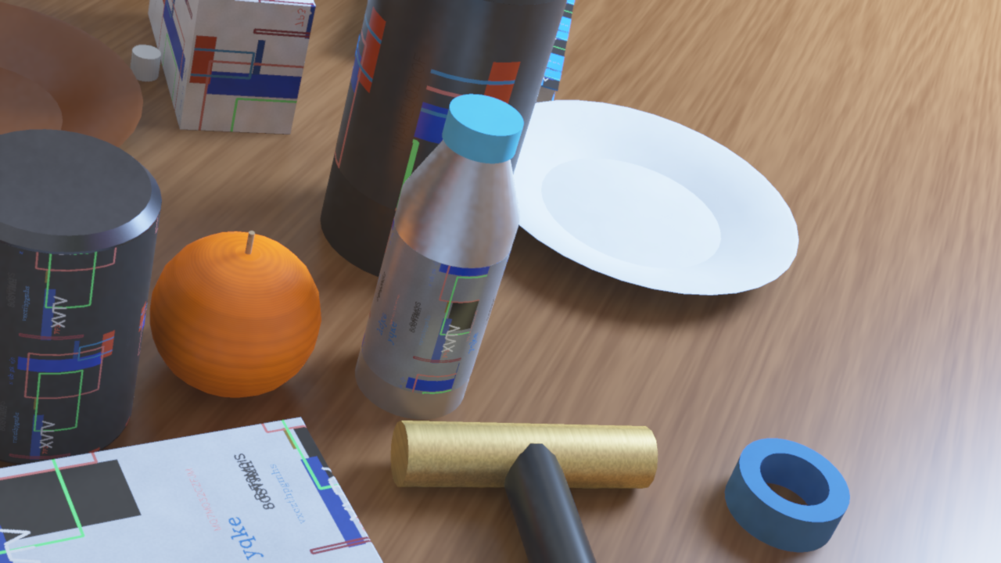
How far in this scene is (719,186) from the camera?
841mm

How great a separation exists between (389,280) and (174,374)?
9.6cm

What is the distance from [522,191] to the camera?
78.1cm

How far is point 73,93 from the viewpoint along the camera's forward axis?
0.750 m

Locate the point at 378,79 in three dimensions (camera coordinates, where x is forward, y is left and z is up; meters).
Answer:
(0.654, 0.055, 0.091)

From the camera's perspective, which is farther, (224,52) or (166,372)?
(224,52)

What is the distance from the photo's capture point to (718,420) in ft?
2.239

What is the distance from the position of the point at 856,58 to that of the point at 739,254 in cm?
34.6

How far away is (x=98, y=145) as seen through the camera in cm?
53.8

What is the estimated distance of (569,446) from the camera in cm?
60.2

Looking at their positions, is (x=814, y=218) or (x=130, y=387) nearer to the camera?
(x=130, y=387)

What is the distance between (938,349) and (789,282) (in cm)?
8.7

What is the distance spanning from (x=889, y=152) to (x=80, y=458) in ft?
2.083

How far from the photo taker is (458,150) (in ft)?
1.848

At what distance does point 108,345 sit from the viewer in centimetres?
52.8

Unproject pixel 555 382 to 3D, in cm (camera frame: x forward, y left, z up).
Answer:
(67.4, -2.6, -4.7)

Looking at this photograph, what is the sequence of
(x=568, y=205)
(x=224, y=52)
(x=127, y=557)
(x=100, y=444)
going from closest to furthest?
(x=127, y=557) < (x=100, y=444) < (x=224, y=52) < (x=568, y=205)
